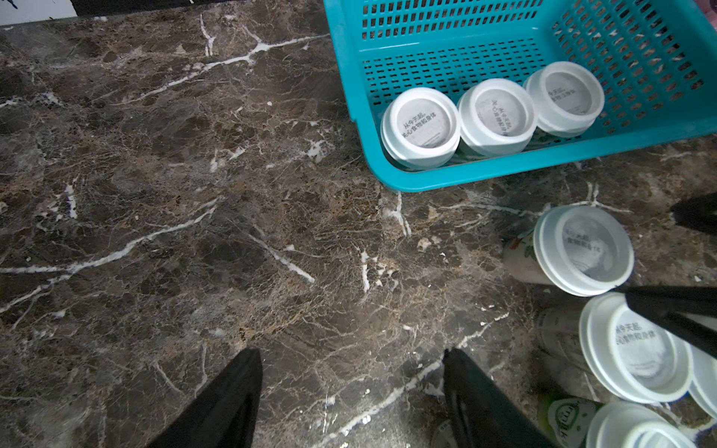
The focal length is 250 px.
Q1. Would the dropped cup at (576, 254) survive a crop that discards everything to the right of the gripper?
A1. no

Q2. Would someone who claims the yogurt cup at (564, 89) lies right of the image centre be mistaken?
A2. no

